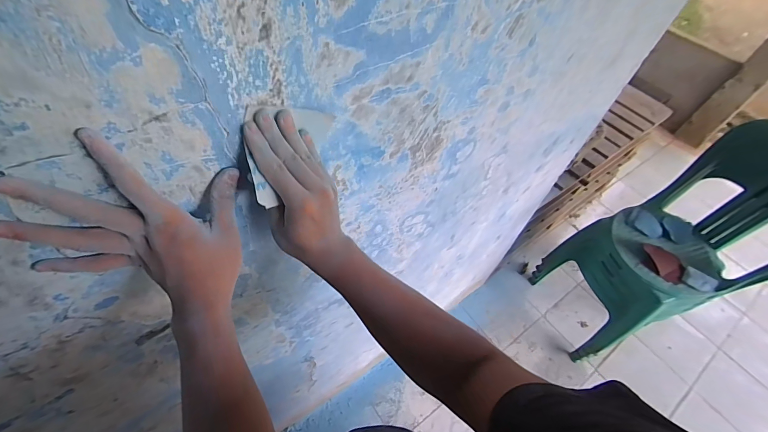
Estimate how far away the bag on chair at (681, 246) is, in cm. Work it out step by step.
Endpoints: (612, 235), (723, 265)
True size: about 41.6 cm
Size in the image = sqrt((723 - 612)^2 + (265 - 235)^2) = 115 px
Focal length: about 350 px
Depth = focal length * true size / size in the image = 350 * 41.6 / 115 = 126.6 cm
